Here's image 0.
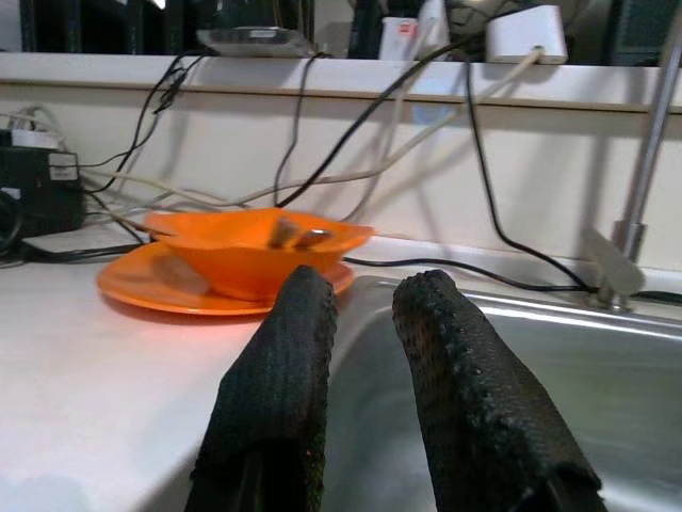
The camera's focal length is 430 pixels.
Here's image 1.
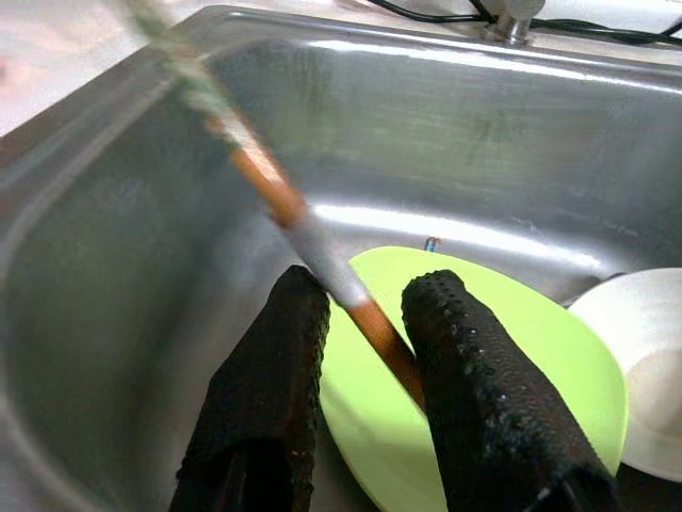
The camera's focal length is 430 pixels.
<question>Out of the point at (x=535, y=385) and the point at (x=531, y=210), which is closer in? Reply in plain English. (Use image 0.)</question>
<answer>It looks like the point at (x=535, y=385) is nearer.</answer>
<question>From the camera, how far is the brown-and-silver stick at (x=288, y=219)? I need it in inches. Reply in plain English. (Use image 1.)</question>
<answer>It's about 3in away.</answer>
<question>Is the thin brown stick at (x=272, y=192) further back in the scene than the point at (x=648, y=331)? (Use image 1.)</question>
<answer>nope</answer>
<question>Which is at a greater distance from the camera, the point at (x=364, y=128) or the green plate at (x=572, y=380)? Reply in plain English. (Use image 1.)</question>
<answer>The point at (x=364, y=128), I'd say.</answer>
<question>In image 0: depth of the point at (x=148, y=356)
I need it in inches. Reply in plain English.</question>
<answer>Roughly 10in from the viewpoint.</answer>
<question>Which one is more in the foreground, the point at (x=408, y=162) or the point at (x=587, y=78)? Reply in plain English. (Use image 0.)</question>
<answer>The nearer one is the point at (x=587, y=78).</answer>
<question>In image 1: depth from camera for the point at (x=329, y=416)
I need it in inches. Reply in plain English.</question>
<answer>Roughly 10in from the viewpoint.</answer>
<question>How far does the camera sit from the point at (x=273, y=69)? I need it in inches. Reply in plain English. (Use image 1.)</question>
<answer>It's roughly 13in from the lens.</answer>
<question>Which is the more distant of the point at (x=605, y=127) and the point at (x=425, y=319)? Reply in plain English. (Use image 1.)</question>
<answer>Looks like the point at (x=605, y=127).</answer>
